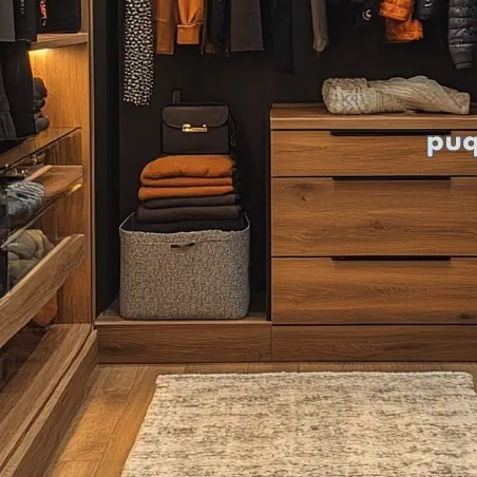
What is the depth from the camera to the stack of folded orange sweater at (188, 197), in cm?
418.8
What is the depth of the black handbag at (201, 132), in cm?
433.2
